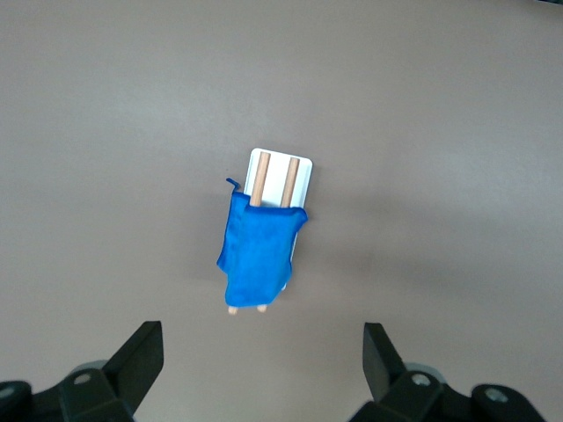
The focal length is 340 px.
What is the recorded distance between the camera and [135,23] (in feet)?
1.88

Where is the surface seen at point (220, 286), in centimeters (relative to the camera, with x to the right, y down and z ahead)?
(-11.9, 13.3, 63.5)

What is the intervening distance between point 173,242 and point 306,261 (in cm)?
24.6

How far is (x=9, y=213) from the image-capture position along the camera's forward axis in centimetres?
62.8

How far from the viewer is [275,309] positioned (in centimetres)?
63.7

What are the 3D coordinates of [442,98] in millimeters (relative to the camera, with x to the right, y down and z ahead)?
(267, -196, 573)

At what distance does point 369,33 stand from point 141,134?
0.43 meters

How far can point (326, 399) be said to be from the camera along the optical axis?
66.0cm

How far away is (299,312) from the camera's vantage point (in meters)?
0.64

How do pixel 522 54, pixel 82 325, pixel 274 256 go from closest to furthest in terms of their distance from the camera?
1. pixel 274 256
2. pixel 522 54
3. pixel 82 325

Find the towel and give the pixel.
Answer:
(258, 255)

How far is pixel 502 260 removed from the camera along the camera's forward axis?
60.9cm

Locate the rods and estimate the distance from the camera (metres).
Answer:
[260, 181], 0.470 metres

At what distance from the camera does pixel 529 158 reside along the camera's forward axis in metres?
0.58

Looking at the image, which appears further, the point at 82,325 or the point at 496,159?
the point at 82,325

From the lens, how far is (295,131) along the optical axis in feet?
1.93

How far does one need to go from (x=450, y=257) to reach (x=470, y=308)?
4.15 inches

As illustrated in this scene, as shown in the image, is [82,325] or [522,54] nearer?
[522,54]

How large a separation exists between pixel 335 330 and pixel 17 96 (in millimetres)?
711
